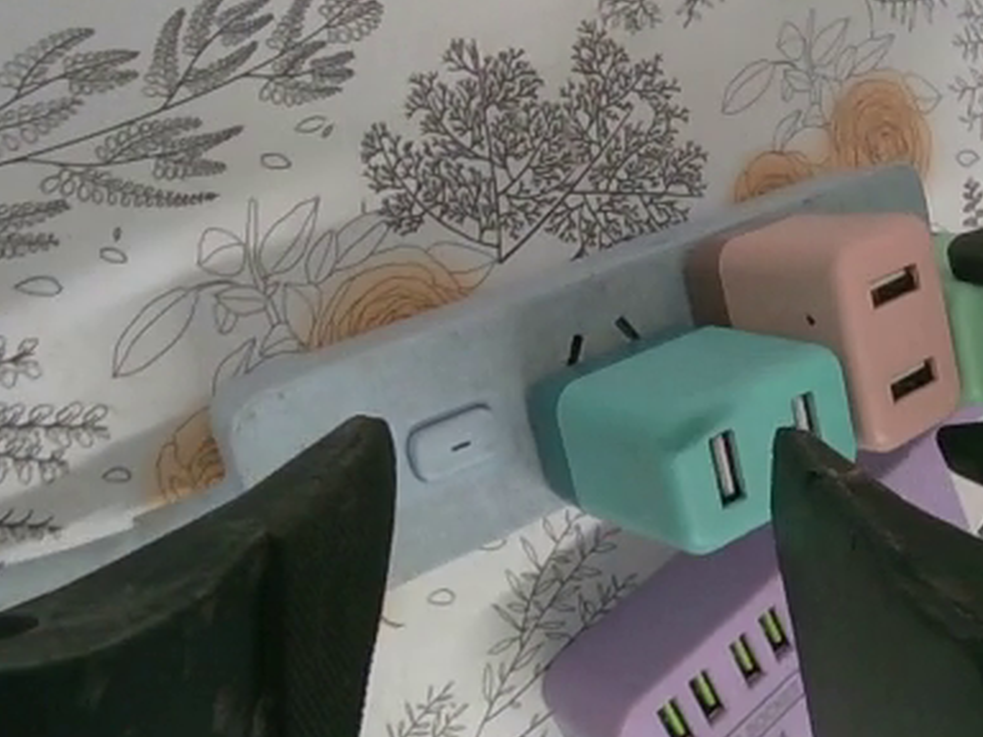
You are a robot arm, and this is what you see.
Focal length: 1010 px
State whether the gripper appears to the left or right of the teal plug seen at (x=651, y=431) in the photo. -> left
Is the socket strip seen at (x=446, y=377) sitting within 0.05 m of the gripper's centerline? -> yes
